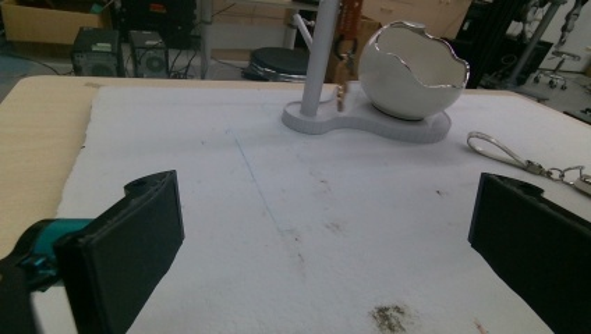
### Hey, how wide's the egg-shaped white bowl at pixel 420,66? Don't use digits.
Twelve centimetres.

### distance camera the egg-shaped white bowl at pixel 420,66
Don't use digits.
Forty-two centimetres.

